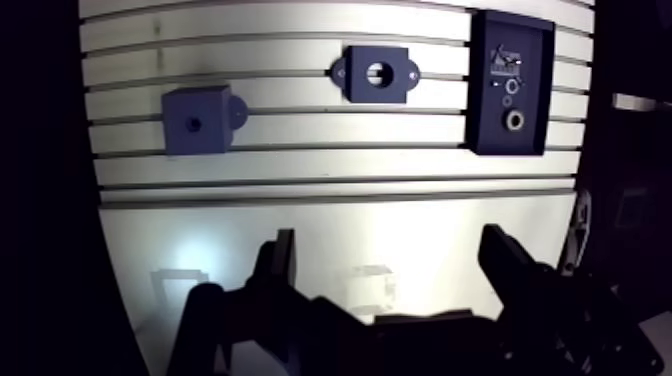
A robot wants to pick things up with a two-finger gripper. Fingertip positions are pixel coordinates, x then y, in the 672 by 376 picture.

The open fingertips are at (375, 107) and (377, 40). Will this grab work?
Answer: Yes

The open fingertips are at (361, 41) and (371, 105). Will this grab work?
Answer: Yes

